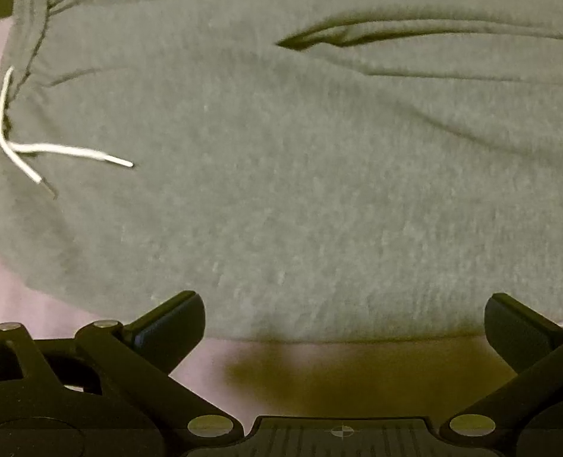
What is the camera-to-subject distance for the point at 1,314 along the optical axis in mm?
286

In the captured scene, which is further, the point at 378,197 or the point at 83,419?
the point at 378,197

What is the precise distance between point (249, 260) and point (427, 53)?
0.20 metres

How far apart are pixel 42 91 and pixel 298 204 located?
0.28m

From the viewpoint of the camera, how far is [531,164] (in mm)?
270

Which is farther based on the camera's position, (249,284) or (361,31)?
(361,31)

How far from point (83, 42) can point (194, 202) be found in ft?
0.82

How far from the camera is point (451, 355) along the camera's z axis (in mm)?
228

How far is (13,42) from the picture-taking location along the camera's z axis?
1.355 ft

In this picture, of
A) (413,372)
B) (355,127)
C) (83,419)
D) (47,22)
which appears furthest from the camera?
(47,22)

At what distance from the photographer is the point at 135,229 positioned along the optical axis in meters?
0.29

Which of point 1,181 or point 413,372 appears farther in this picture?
point 1,181

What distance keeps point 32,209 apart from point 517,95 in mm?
372

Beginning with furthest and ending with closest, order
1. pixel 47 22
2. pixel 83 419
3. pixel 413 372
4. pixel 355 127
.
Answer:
1. pixel 47 22
2. pixel 355 127
3. pixel 413 372
4. pixel 83 419

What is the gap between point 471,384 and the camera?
21.8cm

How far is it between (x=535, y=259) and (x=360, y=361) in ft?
0.40

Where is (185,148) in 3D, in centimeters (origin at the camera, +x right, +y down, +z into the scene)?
(-6.9, -5.5, 30.8)

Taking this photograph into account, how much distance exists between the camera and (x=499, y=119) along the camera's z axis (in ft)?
0.92

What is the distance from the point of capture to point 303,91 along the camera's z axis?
1.016ft

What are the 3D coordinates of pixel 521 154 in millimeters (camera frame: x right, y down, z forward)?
(166, -49, 275)

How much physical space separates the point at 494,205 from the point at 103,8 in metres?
0.44

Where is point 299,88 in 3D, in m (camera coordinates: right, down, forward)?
(0.012, -0.101, 0.312)

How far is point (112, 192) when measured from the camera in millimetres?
301
